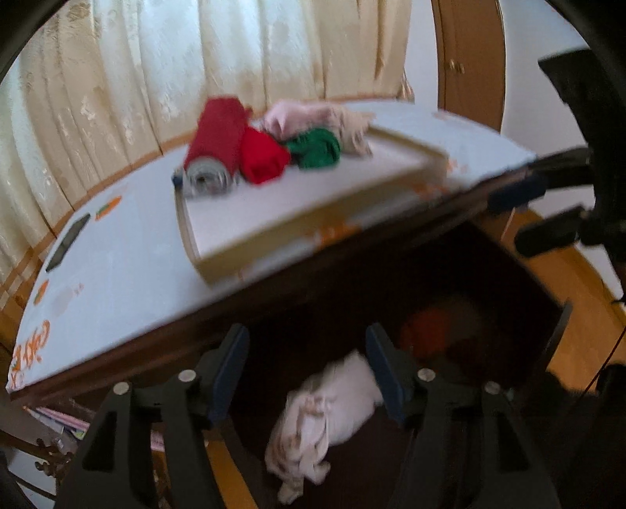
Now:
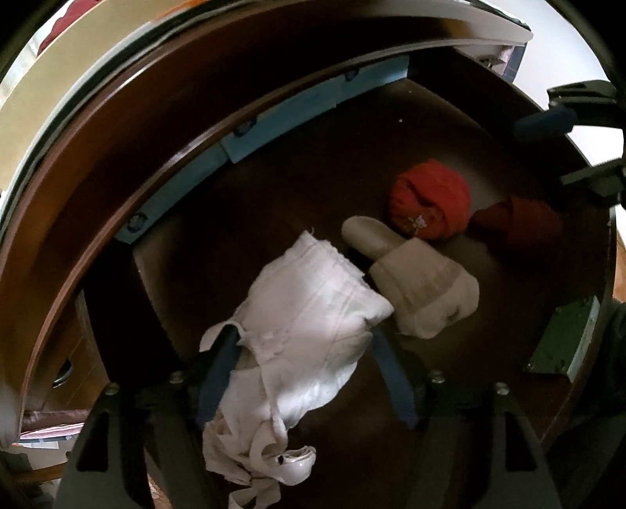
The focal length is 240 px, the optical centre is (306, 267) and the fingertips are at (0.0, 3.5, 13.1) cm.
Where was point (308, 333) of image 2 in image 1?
[346, 401]
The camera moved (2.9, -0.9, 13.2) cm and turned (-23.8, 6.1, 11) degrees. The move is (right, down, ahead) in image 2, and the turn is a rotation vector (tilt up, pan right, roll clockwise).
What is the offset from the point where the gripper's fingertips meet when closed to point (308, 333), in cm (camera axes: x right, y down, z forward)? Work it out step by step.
Match in image 1: (346, 401)
Lens distortion: too large to triangulate
Estimated depth ≈ 10.2 cm
Right of the camera = (x - centre x) * depth / focal length = (308 - 306) * 10.2 / 240 = 0.1 cm
Down from the camera = (y - centre y) * depth / focal length = (333 - 267) * 10.2 / 240 = 2.8 cm
From the fingertips = (right, down, depth) - fingertips = (0.1, 2.8, 10.2) - (0.0, 3.5, 13.1) = (0.1, -0.7, -2.9) cm
If I closed now, would that point be between the fingertips? maybe
